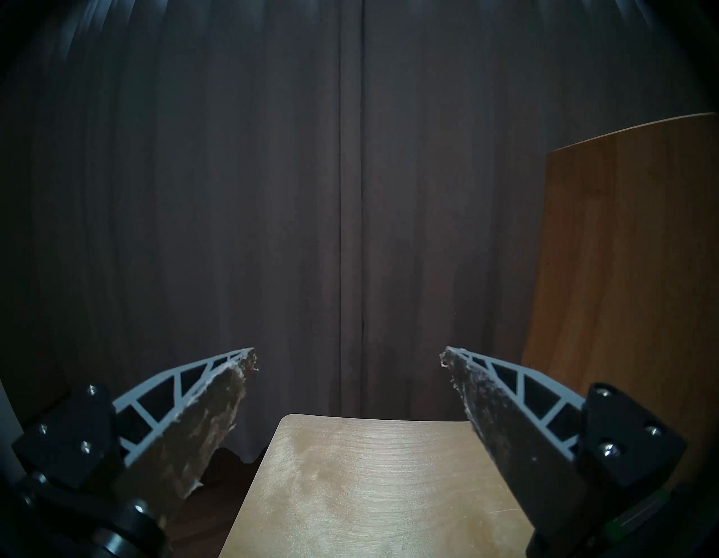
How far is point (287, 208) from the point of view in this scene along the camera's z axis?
89.8cm

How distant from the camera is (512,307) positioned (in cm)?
92.5

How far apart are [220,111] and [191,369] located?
1.050 metres

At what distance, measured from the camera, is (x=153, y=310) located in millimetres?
1020

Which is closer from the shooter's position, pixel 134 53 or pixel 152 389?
pixel 152 389

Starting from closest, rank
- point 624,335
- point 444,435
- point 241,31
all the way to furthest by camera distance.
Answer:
point 624,335 → point 444,435 → point 241,31

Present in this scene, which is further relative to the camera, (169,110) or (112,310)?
(112,310)

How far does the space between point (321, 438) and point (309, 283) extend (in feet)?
2.046

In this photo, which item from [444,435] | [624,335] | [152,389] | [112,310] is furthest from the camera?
[112,310]

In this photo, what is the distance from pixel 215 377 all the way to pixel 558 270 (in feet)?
1.260

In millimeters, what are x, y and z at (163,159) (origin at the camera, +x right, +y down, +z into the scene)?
(-701, -427, 893)

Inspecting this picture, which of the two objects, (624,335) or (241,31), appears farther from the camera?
(241,31)

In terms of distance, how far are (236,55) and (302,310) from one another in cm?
91.2

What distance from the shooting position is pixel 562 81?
0.749m

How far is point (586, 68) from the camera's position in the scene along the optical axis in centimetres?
72.0

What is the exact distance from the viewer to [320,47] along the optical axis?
778mm

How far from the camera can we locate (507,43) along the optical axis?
74.7cm

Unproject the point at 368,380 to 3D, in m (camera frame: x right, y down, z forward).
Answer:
(0.050, 0.389, 1.014)

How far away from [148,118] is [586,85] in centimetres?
158.7

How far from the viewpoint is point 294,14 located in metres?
0.757

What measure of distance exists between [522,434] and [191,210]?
3.616 ft

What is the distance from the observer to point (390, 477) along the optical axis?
0.304 meters

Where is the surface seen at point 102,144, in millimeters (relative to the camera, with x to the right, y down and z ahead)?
(-1041, -545, 903)
